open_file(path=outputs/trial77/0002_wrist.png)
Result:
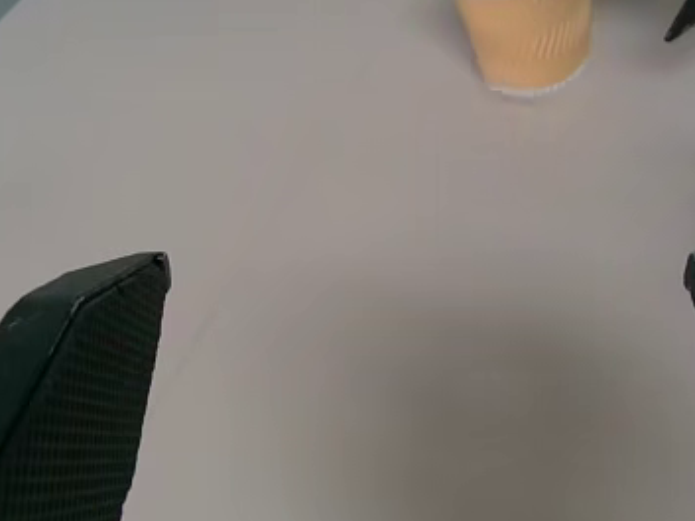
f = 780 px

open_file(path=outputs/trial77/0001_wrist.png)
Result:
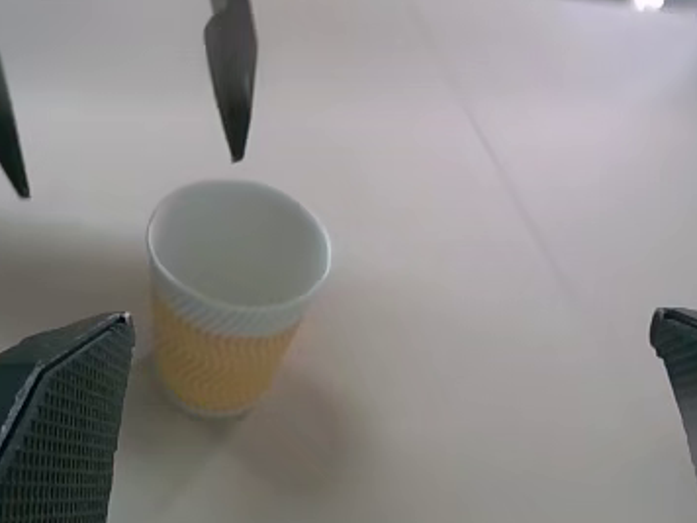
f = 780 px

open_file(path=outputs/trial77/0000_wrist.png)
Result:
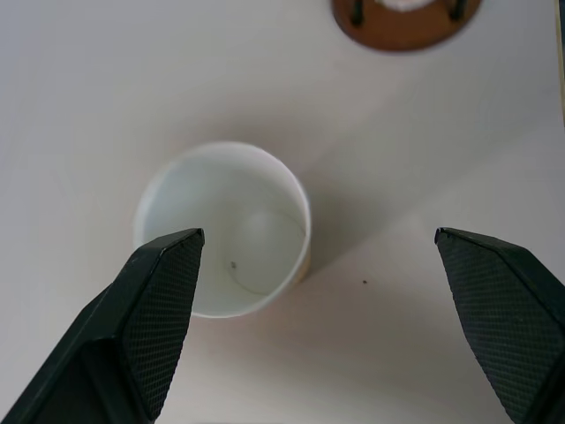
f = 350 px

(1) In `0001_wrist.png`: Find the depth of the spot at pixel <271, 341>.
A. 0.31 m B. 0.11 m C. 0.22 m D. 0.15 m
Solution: A
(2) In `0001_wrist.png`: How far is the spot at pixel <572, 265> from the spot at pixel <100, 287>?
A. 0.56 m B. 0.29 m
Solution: B
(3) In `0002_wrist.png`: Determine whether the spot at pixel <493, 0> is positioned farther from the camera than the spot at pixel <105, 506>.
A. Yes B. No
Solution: A
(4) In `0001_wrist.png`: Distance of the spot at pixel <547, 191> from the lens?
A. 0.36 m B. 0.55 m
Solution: B
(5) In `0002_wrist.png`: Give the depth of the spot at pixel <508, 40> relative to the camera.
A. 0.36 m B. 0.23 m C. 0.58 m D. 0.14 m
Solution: A
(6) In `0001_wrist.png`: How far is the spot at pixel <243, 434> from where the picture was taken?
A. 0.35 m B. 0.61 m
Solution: A
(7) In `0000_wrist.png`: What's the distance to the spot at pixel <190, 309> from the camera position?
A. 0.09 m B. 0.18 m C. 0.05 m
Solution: A
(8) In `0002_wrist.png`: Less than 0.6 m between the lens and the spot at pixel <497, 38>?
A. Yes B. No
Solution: A
